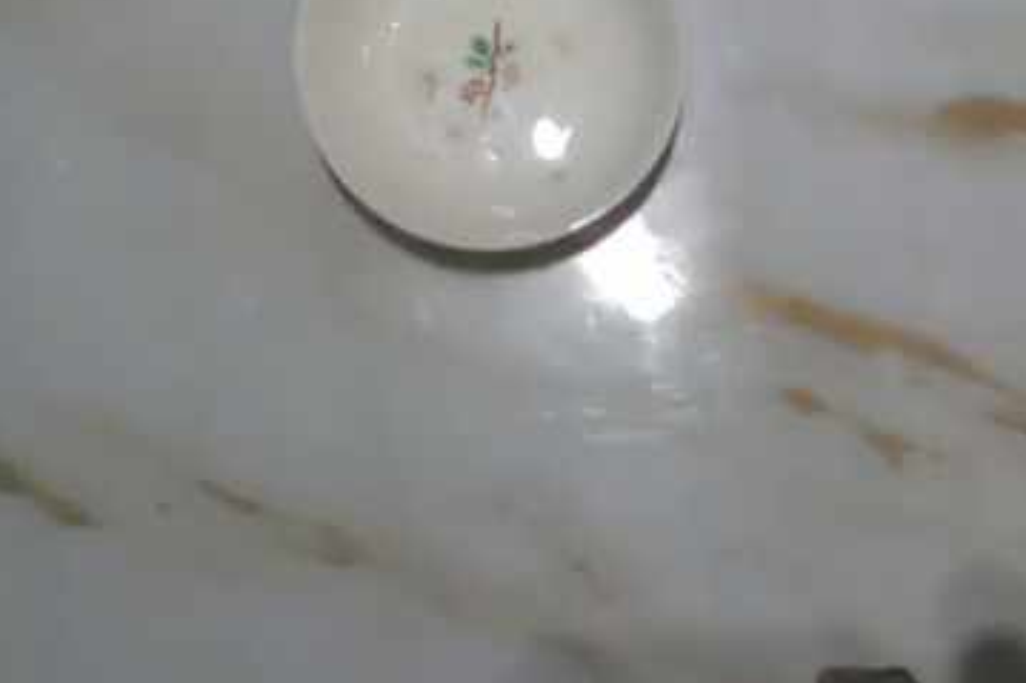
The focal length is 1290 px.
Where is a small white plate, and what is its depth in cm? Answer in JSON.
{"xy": [492, 61], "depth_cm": 35.3}
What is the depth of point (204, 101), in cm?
35.2
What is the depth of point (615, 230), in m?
0.356
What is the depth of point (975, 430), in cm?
35.8
